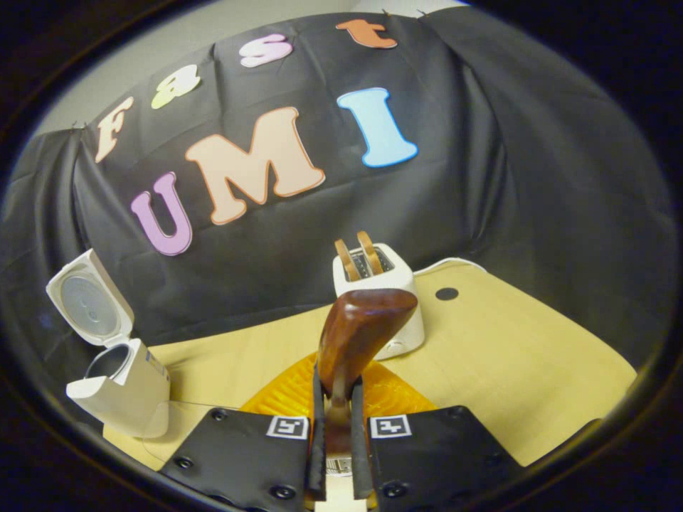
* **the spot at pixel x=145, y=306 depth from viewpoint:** 674 mm
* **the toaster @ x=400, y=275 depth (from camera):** 329 mm
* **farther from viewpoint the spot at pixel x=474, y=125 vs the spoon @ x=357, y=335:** The spot at pixel x=474, y=125
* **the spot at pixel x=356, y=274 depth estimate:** 389 mm
